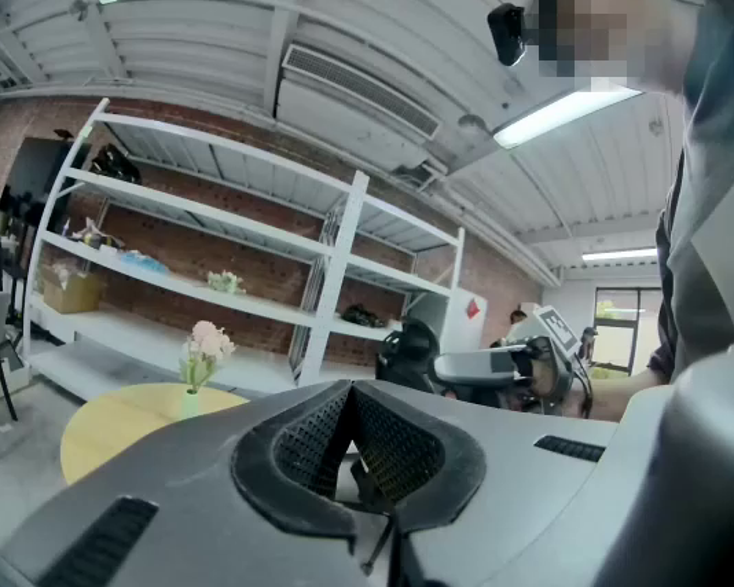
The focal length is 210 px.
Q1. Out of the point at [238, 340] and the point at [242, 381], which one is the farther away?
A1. The point at [238, 340]

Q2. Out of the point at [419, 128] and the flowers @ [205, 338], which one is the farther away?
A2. The point at [419, 128]

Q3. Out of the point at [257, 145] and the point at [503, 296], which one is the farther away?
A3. The point at [503, 296]

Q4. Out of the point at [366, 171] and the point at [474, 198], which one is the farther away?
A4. The point at [474, 198]

